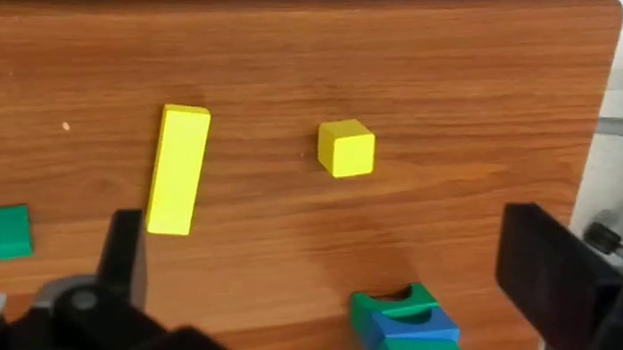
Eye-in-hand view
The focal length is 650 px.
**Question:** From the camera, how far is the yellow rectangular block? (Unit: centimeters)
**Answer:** approx. 43.1cm

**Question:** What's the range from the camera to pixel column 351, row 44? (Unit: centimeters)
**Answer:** approx. 44.7cm

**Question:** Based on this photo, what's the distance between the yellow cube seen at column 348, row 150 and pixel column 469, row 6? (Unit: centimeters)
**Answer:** approx. 12.9cm

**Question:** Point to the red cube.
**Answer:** not found

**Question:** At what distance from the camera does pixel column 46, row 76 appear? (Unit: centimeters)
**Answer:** approx. 39.4cm

